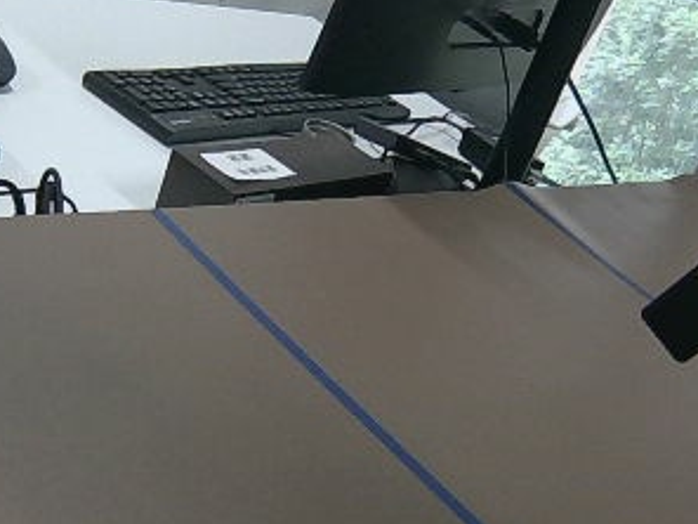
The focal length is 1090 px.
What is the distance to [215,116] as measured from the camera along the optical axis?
116.1 centimetres

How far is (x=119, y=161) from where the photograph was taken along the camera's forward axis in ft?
3.37

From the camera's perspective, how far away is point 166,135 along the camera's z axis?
1.09 m

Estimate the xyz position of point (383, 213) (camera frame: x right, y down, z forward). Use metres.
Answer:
(0.027, -0.038, 0.875)

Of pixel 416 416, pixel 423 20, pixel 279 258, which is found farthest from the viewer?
pixel 423 20

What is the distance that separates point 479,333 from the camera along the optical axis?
751 millimetres

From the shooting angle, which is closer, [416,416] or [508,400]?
[416,416]

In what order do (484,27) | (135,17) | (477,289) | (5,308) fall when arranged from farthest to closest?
(135,17) > (484,27) > (477,289) > (5,308)

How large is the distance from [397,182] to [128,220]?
443 mm

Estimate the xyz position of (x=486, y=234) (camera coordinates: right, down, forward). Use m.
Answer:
(0.114, -0.022, 0.913)

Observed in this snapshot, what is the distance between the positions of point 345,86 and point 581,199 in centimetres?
26.4

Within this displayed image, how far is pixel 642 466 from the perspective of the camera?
0.68m

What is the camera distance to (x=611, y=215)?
1070mm

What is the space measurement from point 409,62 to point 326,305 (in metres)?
0.40

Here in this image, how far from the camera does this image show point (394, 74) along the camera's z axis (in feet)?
3.38

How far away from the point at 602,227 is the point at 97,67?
576 millimetres

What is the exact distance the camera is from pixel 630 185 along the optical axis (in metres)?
1.17

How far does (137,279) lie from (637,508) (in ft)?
1.06

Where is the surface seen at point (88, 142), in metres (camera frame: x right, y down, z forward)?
(-0.248, -0.113, 1.040)

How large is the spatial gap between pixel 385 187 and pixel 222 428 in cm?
54.7

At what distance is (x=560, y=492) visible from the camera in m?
0.62

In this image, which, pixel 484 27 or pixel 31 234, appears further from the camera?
pixel 484 27

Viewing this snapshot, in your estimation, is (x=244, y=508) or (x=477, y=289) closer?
(x=244, y=508)
